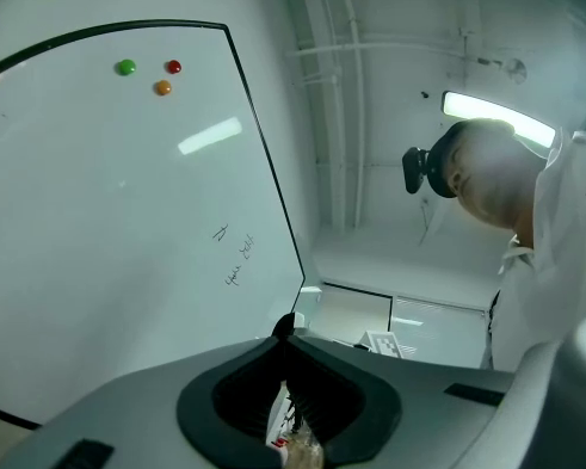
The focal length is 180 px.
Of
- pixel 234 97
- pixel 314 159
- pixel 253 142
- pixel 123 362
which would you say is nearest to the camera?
pixel 123 362

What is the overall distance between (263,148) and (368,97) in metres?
2.029

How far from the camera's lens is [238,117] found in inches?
17.82

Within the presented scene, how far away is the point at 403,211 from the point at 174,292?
10.297 ft

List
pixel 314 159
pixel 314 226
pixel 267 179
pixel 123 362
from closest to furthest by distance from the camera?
pixel 123 362 → pixel 267 179 → pixel 314 159 → pixel 314 226

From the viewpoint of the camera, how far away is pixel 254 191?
0.564 meters

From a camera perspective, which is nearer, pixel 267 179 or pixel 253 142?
pixel 253 142

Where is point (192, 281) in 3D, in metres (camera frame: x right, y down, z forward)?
(-0.226, 0.102, 0.359)

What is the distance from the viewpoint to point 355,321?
210.7 cm

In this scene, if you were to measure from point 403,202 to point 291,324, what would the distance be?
2.943 metres

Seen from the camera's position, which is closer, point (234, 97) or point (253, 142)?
point (234, 97)

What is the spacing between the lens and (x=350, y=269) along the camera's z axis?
2642 mm

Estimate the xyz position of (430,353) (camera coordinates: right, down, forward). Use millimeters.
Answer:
(1765, 1435, 1686)

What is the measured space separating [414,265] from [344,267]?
110.3 cm

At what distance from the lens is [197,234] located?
1.210ft

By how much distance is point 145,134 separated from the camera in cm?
23.7

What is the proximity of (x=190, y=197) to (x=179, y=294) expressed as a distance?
0.685ft

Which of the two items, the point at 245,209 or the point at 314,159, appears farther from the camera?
the point at 314,159

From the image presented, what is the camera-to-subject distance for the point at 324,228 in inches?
126.04

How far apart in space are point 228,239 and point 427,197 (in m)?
2.962

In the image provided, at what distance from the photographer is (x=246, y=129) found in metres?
0.491

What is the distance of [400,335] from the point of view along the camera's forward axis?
6.142ft

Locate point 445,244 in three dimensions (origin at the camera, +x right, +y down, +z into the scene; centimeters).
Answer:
(258.3, 10.1, 257.9)
